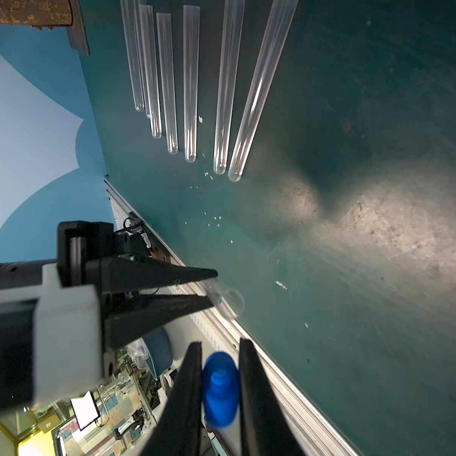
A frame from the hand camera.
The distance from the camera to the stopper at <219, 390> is 7.6 cm.
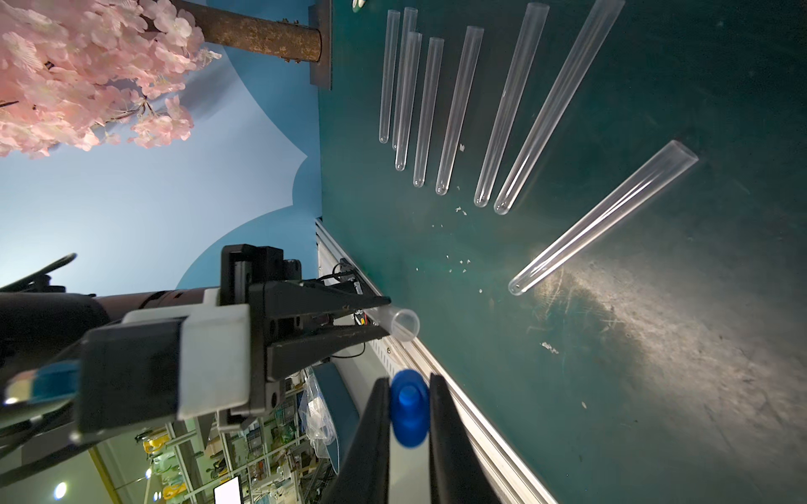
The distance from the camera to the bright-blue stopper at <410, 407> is 8.3 cm.
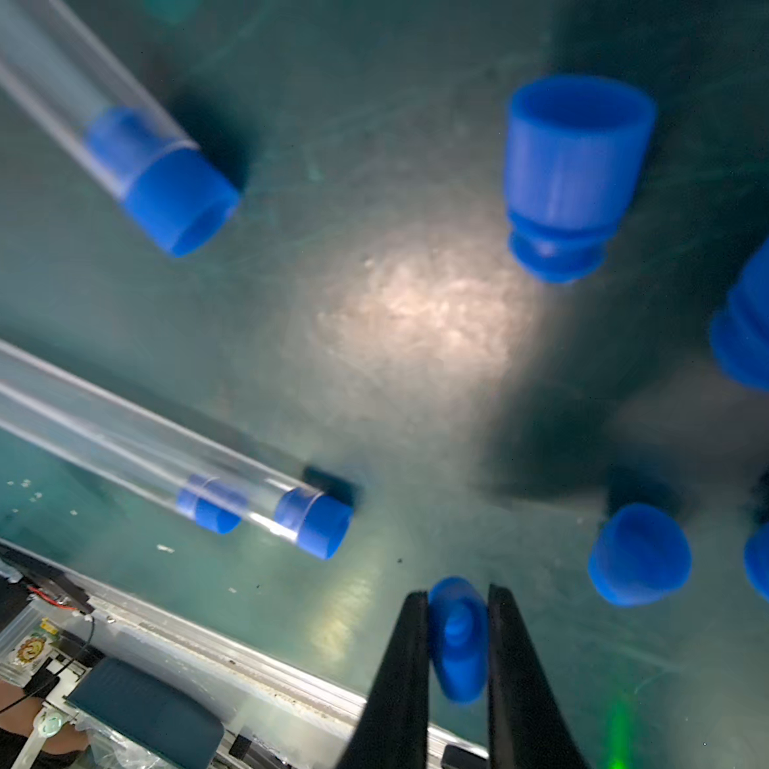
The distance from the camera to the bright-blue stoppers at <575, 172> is 4.8 cm.
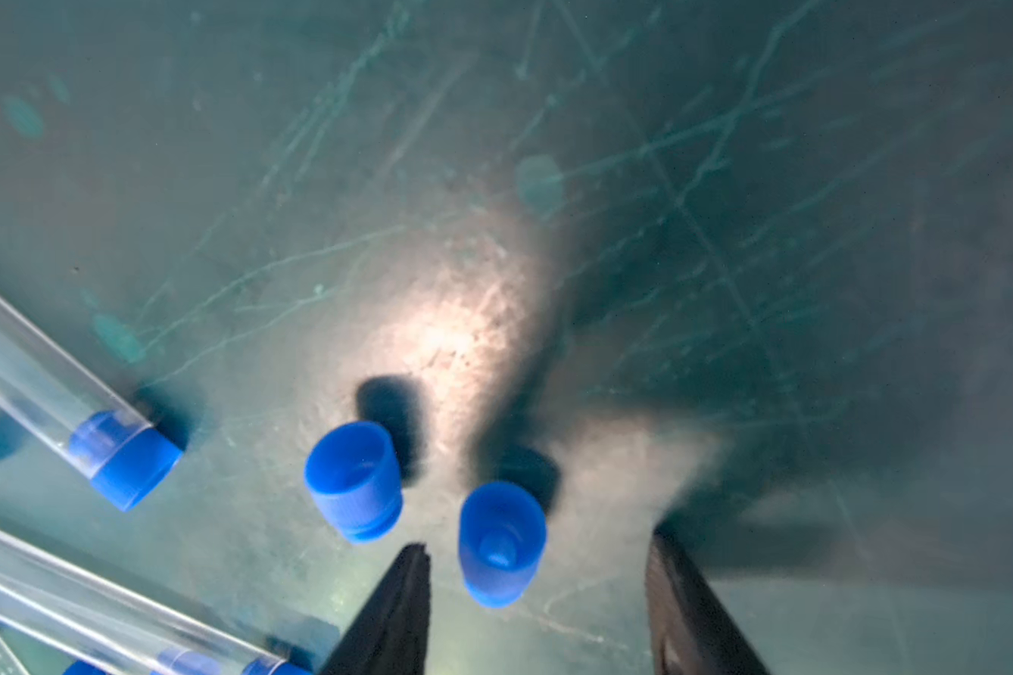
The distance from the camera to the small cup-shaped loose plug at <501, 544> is 8.8 cm.
